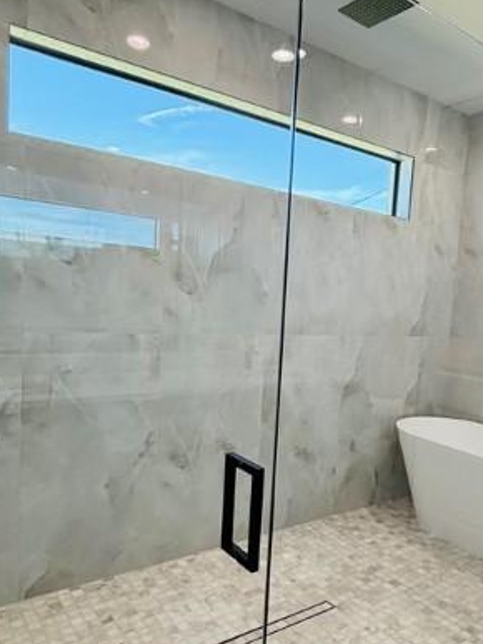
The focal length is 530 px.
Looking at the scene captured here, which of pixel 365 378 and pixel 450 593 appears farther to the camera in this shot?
pixel 365 378

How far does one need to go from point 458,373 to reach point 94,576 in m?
2.33

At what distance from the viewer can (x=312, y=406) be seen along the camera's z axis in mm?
2939

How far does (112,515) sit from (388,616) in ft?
4.20

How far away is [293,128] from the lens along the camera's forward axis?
2096 mm

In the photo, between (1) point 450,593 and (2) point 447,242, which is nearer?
(1) point 450,593

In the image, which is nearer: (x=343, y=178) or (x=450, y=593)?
(x=450, y=593)

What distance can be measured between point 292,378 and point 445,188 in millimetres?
1567

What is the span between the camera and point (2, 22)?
2100 millimetres

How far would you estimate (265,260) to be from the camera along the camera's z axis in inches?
106

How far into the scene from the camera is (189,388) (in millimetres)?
2555

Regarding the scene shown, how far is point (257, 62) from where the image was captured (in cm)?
260

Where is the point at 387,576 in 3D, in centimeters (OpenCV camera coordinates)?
(71, 123, 240)

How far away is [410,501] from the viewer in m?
3.05

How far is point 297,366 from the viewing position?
2879 mm

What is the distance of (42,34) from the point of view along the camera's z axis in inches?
85.6

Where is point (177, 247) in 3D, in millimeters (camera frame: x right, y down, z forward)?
(-268, -330, 2462)

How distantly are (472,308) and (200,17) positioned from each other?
7.18 ft

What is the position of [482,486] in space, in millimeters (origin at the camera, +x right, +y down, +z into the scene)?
(1223, 837, 2474)

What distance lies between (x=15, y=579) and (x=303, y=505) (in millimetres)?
1436

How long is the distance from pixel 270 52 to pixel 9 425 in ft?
6.73
